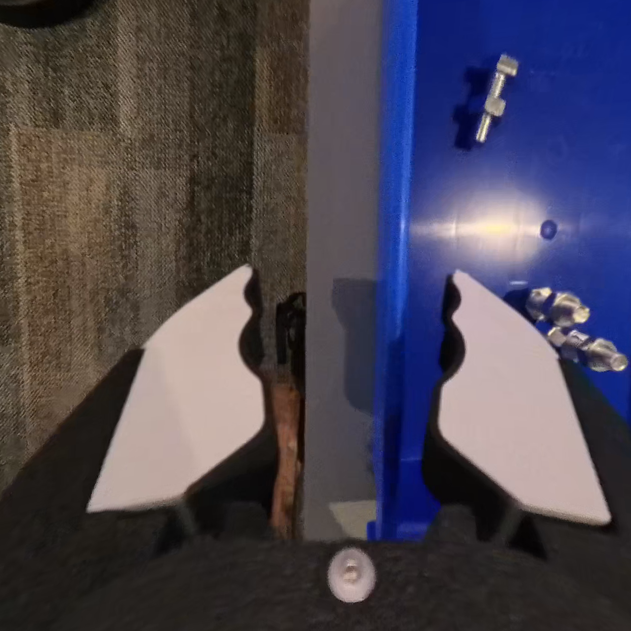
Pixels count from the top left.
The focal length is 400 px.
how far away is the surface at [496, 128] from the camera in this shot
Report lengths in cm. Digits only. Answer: 19.3
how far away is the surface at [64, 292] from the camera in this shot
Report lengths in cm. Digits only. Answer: 95.3
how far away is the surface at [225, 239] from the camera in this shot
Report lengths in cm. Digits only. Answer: 92.7
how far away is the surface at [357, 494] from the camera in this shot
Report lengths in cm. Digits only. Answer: 23.0
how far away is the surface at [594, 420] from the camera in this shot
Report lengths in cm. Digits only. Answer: 7.1
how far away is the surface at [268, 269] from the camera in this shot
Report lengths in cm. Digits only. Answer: 93.8
